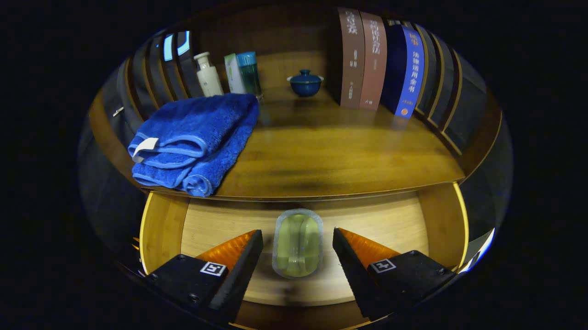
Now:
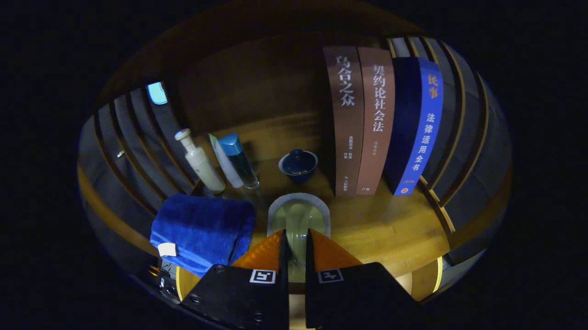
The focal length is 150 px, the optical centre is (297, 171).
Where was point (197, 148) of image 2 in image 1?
[210, 66]
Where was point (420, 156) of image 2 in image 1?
[413, 79]
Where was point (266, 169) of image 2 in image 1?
[270, 93]
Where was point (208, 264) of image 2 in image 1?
[195, 137]
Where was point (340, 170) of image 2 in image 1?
[346, 78]
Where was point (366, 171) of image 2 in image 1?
[368, 82]
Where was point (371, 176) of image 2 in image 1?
[373, 88]
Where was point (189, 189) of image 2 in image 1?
hidden
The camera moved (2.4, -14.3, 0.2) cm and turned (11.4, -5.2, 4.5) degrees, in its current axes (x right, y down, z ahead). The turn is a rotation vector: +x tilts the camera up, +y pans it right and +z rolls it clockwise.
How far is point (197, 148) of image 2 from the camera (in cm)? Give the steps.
In image 1: (210, 66)
Lens distortion: too large to triangulate
Depth ≈ 25.5 cm
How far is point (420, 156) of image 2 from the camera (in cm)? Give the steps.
In image 1: (413, 79)
Lens distortion: too large to triangulate
Depth ≈ 16.0 cm
